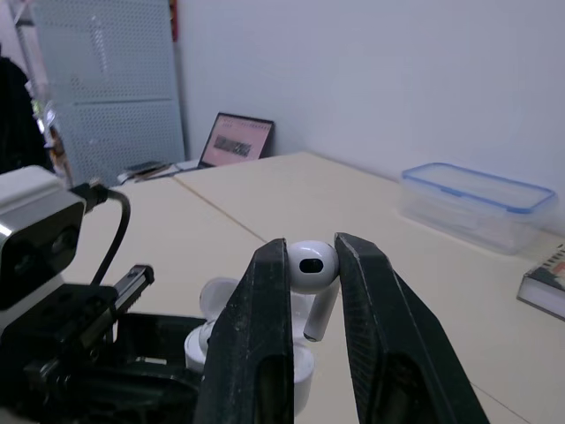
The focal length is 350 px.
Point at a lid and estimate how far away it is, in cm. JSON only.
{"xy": [495, 187], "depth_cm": 55.1}
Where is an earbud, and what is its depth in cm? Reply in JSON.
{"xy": [312, 260], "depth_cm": 9.5}
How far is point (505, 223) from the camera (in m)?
0.461
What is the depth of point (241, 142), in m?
1.152
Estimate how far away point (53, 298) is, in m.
0.150
